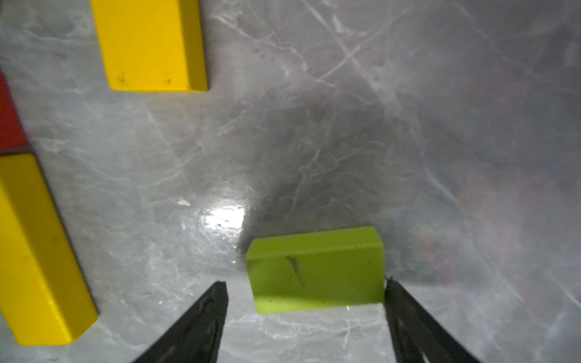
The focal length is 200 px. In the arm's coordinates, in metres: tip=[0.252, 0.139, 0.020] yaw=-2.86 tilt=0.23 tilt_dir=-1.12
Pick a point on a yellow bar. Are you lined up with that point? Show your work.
Yellow bar: at (150, 32)
Where the gripper would land: (300, 293)
Gap right in the image ≈ -0.050 m
Gap up in the image ≈ 0.100 m
Image right, in the arm's axes = (cos(yaw), sin(yaw)) = (cos(-2.86), sin(-2.86)) = (-0.961, -0.278)
Image up, in the arm's axes = (-sin(yaw), cos(yaw)) = (0.278, -0.961)
Move = gap right × image right + gap up × image up = -0.050 × (-0.961, -0.278) + 0.100 × (0.278, -0.961) = (0.076, -0.082) m
New position = tip + move = (0.252, 0.139) + (0.076, -0.082) = (0.328, 0.057) m
Distance to move = √(0.076² + (-0.082)²) = 0.112 m
Lined up (within 0.02 m)? 0.112 ≥ 0.02, so no
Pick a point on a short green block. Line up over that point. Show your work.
Short green block: at (319, 270)
Where the gripper would land: (300, 293)
Gap right in the image ≈ 0.008 m
Gap up in the image ≈ 0.014 m
Image right, in the arm's axes = (cos(yaw), sin(yaw)) = (cos(-2.86), sin(-2.86)) = (-0.961, -0.278)
Image up, in the arm's axes = (-sin(yaw), cos(yaw)) = (0.278, -0.961)
Move = gap right × image right + gap up × image up = 0.008 × (-0.961, -0.278) + 0.014 × (0.278, -0.961) = (-0.004, -0.016) m
New position = tip + move = (0.252, 0.139) + (-0.004, -0.016) = (0.248, 0.123) m
Distance to move = √((-0.004)² + (-0.016)²) = 0.016 m
Lined up before the move (within 0.02 m)? 0.016 < 0.02, so yes
